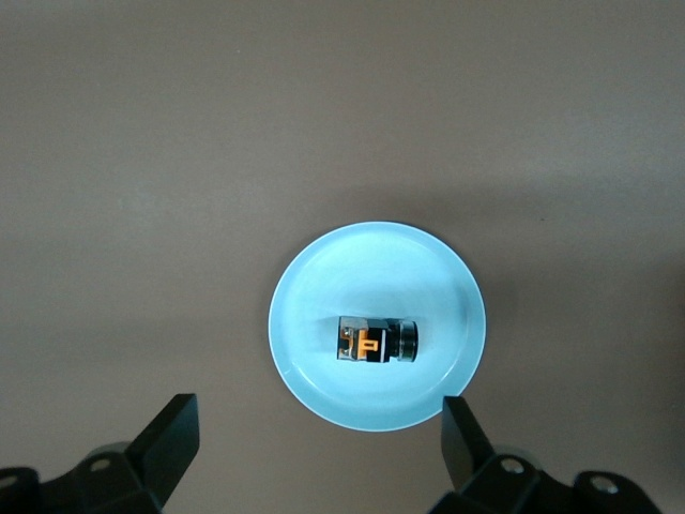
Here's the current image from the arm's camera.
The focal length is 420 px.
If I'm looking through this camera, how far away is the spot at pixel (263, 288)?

371 mm.

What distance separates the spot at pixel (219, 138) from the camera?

354 mm.

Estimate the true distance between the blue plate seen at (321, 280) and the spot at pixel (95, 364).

227 mm.

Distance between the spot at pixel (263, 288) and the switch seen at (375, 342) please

111 mm.

